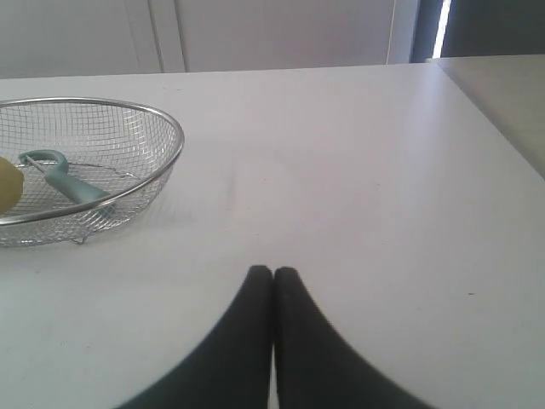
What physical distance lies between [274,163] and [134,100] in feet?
0.90

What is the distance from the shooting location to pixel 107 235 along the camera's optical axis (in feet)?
1.24

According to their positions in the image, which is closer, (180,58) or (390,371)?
(390,371)

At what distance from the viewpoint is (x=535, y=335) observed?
0.907 ft

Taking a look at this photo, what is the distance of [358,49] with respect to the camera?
1.01 metres

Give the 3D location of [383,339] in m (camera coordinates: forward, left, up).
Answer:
(0.281, -0.075, -0.102)

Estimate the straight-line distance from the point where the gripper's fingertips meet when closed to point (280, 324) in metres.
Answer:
0.03

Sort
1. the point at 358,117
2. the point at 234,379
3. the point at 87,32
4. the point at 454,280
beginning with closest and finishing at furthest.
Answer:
the point at 234,379
the point at 454,280
the point at 358,117
the point at 87,32

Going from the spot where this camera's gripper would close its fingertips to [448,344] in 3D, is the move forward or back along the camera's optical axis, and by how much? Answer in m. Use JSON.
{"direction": "forward", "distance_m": 0.156}

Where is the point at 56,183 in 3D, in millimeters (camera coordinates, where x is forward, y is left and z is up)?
(404, 205, 3)

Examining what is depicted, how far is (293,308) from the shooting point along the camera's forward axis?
0.299 ft

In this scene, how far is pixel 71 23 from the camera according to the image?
0.95 m

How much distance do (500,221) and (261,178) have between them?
22.5 cm

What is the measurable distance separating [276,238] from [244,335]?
0.28 m

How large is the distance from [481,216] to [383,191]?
87 millimetres

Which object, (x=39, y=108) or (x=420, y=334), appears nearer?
(x=420, y=334)

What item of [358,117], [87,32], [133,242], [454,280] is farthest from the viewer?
[87,32]

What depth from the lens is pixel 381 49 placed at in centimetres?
101.7

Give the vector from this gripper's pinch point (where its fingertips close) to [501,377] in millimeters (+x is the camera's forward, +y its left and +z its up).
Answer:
(135, -137, -81)

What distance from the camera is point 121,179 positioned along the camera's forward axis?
441 millimetres

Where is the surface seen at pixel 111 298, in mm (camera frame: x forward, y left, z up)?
(328, 125, -87)

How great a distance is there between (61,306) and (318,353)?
0.31 metres

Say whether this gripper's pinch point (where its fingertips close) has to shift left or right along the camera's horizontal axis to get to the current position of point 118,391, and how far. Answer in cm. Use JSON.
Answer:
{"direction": "left", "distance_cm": 9.8}

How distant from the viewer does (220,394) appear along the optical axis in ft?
0.21

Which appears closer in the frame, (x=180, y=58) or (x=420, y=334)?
(x=420, y=334)

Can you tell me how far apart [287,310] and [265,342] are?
0.01m

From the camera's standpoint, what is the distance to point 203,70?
3.357 feet
